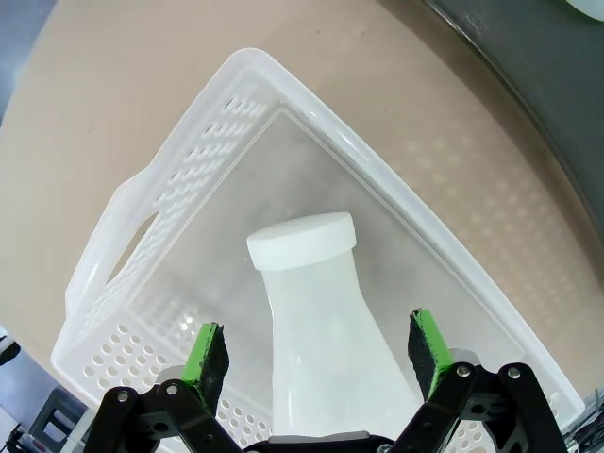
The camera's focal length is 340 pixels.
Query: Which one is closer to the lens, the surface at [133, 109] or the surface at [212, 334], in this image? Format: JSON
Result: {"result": "surface at [212, 334]"}
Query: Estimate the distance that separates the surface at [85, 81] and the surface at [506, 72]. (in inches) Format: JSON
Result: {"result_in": 9.9}
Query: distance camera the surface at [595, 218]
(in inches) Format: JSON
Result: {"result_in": 6.8}
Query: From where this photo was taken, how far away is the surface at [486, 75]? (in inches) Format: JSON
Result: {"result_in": 6.2}
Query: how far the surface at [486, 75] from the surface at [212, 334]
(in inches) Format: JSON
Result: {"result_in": 7.5}
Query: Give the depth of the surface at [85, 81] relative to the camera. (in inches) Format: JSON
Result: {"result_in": 6.7}
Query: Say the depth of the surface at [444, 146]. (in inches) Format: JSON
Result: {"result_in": 6.9}
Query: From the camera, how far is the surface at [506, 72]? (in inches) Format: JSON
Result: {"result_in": 6.0}
